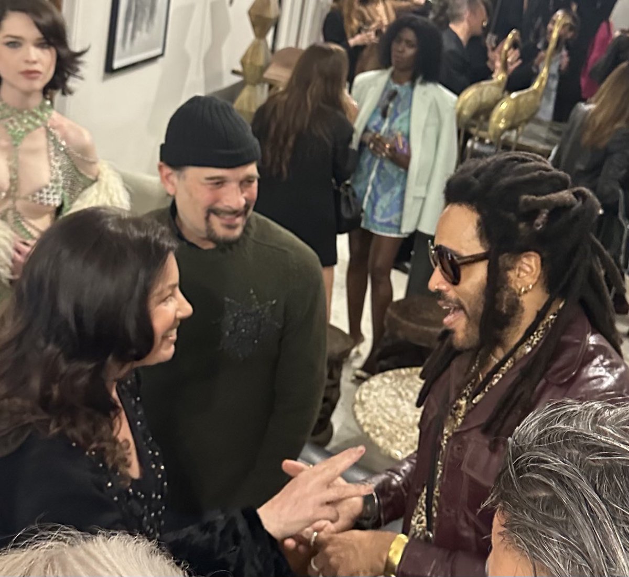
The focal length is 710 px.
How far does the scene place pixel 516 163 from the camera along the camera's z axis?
1.46 metres

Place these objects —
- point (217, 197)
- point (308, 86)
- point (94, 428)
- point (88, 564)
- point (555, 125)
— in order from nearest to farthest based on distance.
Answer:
1. point (88, 564)
2. point (94, 428)
3. point (217, 197)
4. point (308, 86)
5. point (555, 125)

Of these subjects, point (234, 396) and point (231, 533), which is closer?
point (231, 533)

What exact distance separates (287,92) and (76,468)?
245 cm

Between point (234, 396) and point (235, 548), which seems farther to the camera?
point (234, 396)

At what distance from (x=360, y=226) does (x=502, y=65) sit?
50.3 inches

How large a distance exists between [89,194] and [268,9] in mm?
2555

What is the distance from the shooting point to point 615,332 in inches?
57.7

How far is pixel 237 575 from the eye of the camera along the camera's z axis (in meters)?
1.32

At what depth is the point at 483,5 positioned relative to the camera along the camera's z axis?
4824 millimetres

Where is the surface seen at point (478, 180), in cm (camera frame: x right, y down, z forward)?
(34, -22, 146)

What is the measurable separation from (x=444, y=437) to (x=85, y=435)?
736 millimetres

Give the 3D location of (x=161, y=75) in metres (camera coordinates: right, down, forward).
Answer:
(-0.90, -1.25, 4.18)

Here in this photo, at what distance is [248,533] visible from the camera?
136 centimetres

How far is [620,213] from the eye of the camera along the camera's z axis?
11.9 feet

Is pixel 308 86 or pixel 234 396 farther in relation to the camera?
pixel 308 86

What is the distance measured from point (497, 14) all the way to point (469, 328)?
423 cm

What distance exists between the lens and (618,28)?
17.4 ft

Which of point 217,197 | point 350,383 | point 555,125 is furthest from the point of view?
point 555,125

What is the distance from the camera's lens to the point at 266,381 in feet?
6.72

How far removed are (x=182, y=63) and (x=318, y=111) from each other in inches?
60.4

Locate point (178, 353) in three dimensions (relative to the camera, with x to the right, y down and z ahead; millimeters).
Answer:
(-373, 179, 1949)

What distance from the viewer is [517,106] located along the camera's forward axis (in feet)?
12.9
